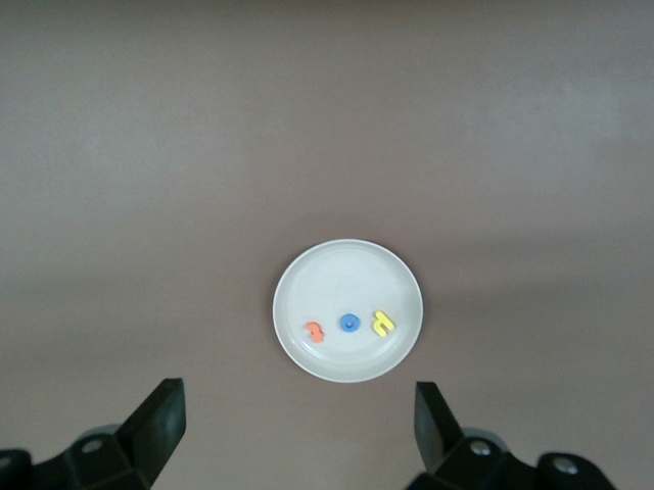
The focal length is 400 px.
Input: Could a parallel gripper set to 40 centimetres close around the plate? (Y/N)
Output: Y.
Input: The plate is how far from the camera? Spell it out.
Output: Fifty-four centimetres.
